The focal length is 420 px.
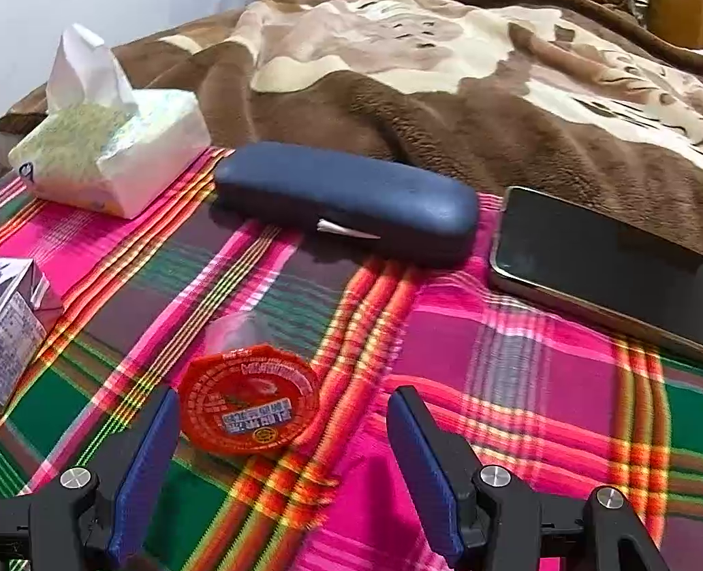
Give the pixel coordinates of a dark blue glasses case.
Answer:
[345, 201]

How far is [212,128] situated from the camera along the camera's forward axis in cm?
39.4

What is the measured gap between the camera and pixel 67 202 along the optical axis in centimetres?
24.8

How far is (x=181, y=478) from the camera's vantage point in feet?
0.419

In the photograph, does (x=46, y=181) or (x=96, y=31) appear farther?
(x=96, y=31)

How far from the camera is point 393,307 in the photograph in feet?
0.595

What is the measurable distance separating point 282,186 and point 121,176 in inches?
4.09

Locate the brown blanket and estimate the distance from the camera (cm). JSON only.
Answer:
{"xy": [494, 71], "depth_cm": 55.3}

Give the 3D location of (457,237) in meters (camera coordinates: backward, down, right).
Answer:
(-0.188, -0.022, 0.049)

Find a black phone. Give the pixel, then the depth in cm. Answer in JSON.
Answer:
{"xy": [610, 269], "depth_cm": 18.4}

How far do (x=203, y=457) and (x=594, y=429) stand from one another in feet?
0.485

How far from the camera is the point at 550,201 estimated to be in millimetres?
217

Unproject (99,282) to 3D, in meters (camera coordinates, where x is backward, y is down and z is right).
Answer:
(-0.199, -0.002, -0.136)

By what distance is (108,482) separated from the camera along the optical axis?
0.067 m

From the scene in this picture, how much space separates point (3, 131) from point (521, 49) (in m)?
0.991

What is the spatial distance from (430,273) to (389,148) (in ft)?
0.677

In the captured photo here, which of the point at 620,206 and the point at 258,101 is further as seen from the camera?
the point at 258,101

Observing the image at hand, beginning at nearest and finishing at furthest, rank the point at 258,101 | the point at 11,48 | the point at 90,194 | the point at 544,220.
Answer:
the point at 544,220 → the point at 90,194 → the point at 258,101 → the point at 11,48

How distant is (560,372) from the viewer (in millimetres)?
155

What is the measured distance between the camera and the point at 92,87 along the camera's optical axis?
21.8 cm

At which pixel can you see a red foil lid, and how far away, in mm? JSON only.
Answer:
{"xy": [249, 395], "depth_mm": 121}
